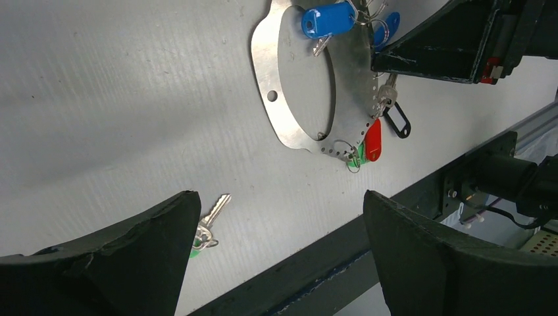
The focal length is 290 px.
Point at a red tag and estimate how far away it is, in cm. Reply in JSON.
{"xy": [372, 138], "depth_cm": 30.5}
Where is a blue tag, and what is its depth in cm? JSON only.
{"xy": [328, 20], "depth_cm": 23.2}
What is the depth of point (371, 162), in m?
0.326
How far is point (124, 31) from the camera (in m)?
0.179
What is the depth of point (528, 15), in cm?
19.0
